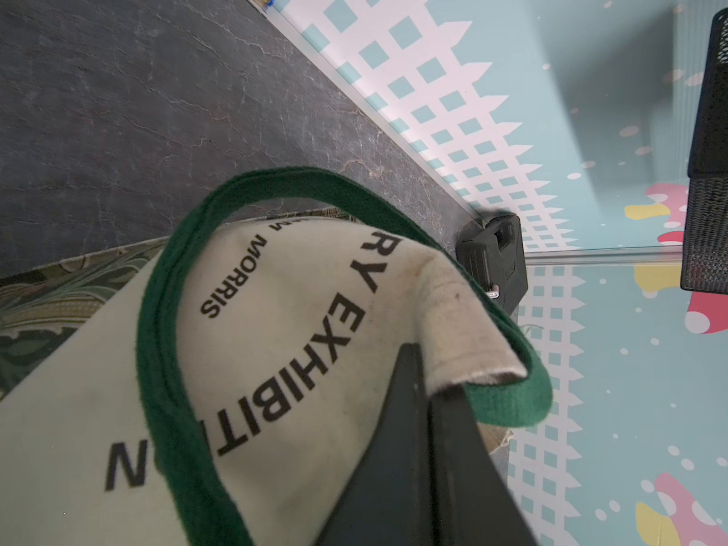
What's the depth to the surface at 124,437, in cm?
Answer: 10.1 cm or so.
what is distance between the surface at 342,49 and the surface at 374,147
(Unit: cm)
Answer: Estimated: 13.1 cm.
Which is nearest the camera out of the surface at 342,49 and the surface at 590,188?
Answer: The surface at 342,49, it seems.
